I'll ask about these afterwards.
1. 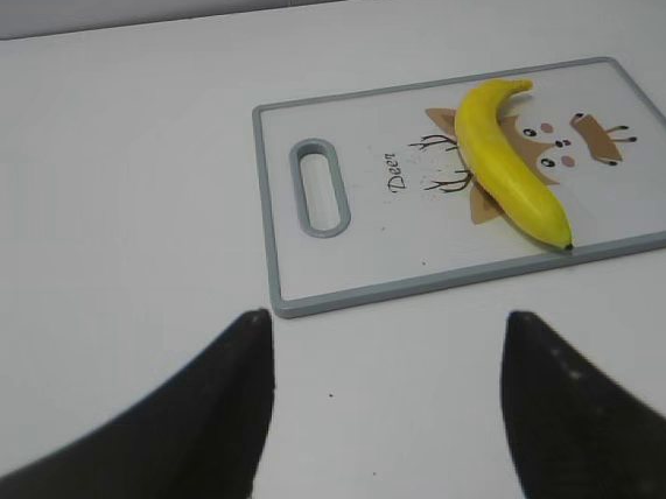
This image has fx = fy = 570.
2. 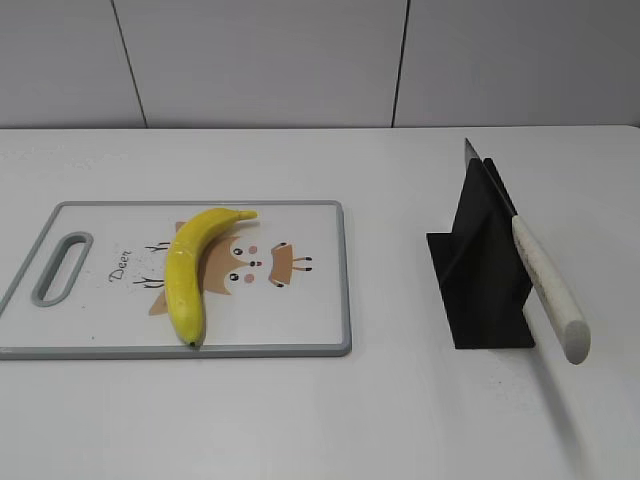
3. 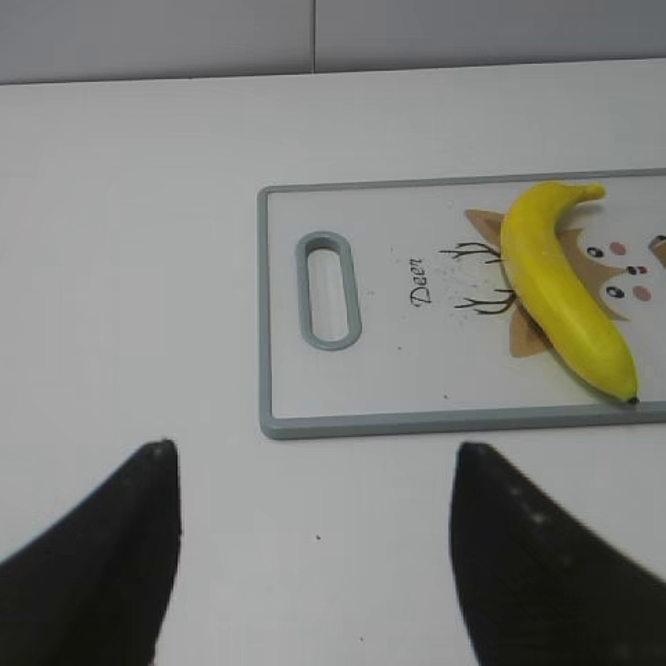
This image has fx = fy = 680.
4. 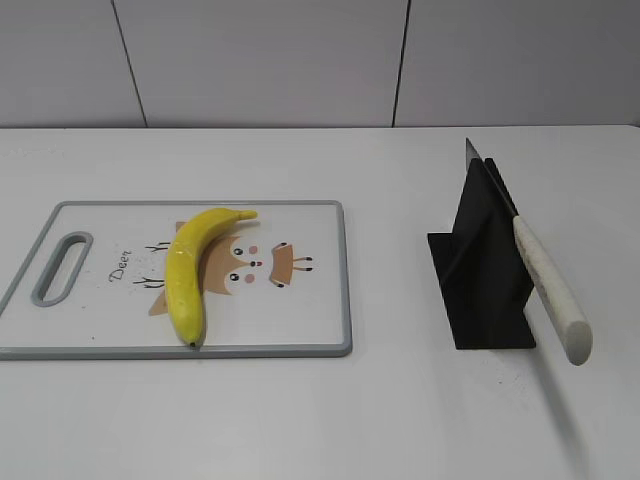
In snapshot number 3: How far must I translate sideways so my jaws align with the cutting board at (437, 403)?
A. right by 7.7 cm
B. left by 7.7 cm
A.

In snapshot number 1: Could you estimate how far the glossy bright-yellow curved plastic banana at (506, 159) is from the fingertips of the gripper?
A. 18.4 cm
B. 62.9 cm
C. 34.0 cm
C.

